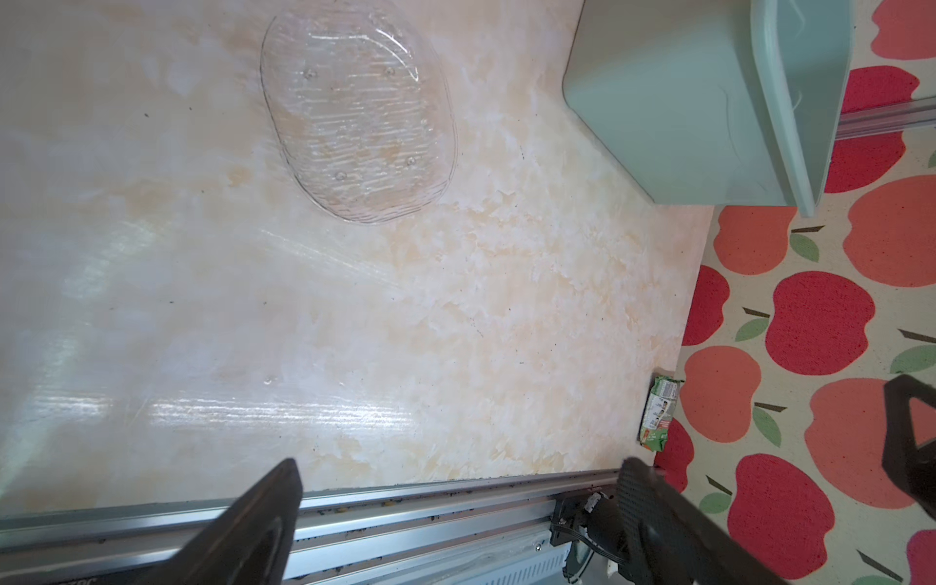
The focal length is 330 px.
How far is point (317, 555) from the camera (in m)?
0.278
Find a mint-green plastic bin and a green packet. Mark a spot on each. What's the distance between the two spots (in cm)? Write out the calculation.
Mint-green plastic bin: at (707, 88), depth ≈ 30.2 cm
Green packet: at (664, 393), depth ≈ 64.3 cm
Gap in the image plane ≈ 40.6 cm
Depth gap = 64.3 - 30.2 = 34.1 cm
Total distance = sqrt(gap in the image plane^2 + depth gap^2) = sqrt(40.6^2 + 34.1^2) = 53.0 cm
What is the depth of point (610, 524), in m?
0.486
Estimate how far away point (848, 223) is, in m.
0.619
